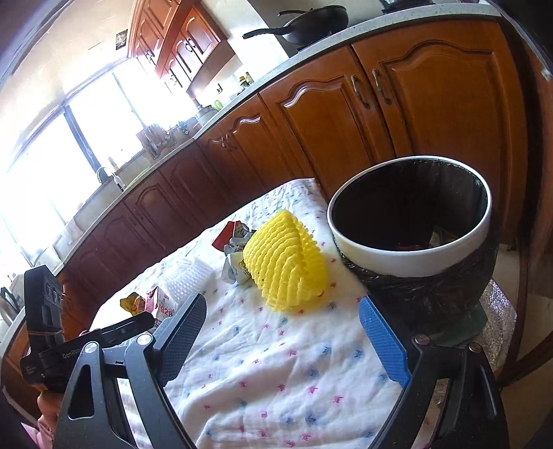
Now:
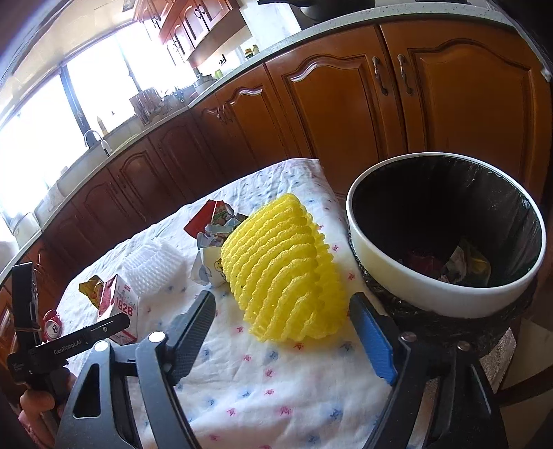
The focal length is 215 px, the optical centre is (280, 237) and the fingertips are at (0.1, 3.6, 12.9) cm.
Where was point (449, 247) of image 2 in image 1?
[428, 234]
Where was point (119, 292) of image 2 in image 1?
[160, 300]
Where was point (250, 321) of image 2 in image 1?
[266, 296]
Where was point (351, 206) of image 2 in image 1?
[330, 214]
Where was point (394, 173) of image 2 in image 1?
[368, 182]
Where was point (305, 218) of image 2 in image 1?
[294, 224]
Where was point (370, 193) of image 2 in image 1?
[348, 202]
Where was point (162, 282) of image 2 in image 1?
[197, 288]
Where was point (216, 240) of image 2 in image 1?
[238, 248]
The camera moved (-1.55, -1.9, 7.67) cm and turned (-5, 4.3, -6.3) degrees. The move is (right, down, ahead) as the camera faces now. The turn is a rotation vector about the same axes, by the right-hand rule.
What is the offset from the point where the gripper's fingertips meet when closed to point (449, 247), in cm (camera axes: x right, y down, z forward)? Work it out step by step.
In image 1: (428, 234)
Lens distortion: too large to triangulate
Depth by eye ≈ 23.8 cm
Right of the camera ≈ 24.4 cm
Down from the camera ≈ 1.4 cm
From the fingertips = (right, down, depth) - fingertips = (24.4, 1.4, 23.8) - (0.1, 3.6, 12.9) = (24.3, -2.2, 10.9) cm
If I closed now, would that point be between the fingertips? no
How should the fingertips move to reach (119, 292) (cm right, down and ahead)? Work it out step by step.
In image 1: (160, 300)
Lens distortion: too large to triangulate
Depth by eye ≈ 20.8 cm
Right of the camera ≈ -20.4 cm
Down from the camera ≈ 6.9 cm
From the fingertips = (right, down, depth) - fingertips = (-20.4, 6.9, 20.8) - (0.1, 3.6, 12.9) = (-20.5, 3.3, 7.9) cm
If I closed now, would that point be between the fingertips? no
